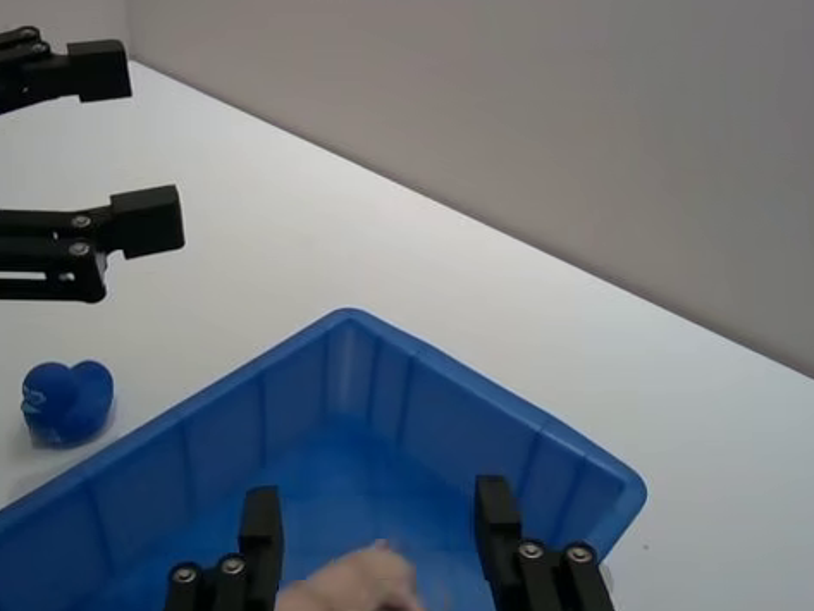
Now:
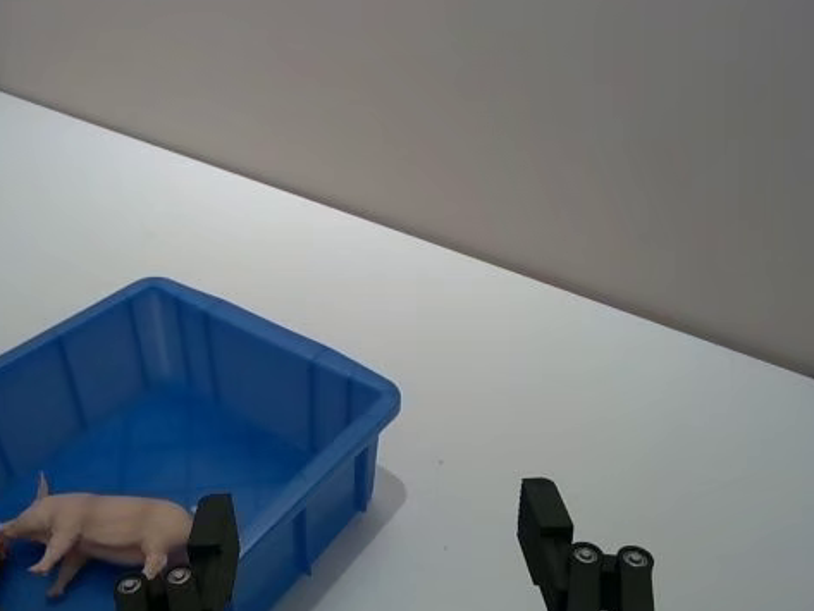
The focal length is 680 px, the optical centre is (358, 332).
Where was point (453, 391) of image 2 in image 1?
[649, 461]
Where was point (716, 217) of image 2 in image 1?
out of view
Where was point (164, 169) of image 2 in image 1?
[311, 165]
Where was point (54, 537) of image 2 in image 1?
hidden
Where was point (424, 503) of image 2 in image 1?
[634, 596]
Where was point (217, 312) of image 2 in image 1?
[425, 359]
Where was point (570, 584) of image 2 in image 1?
on the gripper
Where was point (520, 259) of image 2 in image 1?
[705, 309]
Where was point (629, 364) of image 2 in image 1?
out of view
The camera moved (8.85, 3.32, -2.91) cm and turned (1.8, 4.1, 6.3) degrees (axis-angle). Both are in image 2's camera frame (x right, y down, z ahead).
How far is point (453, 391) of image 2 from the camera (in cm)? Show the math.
Same point in image 1: (649, 461)
Lens distortion: small
Corrected for the turn = (649, 461) rotated by (-1.8, -4.1, -6.3) degrees = (608, 450)
Shift in x = 608 - 453 = 155 px
Pixels from centre = 608 - 358 = 250 px
Depth = (focal length · move right - pixels from centre · move ahead) / shift = (680 · 8.85 - 250 · (-2.91)) / 155 = (6018 - (-727.5)) / 155 = 6745.5 / 155 = 43.5 cm
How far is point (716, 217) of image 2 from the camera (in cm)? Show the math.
Same point in image 1: out of view, so can't triangulate
Depth ≈ 45.0 cm
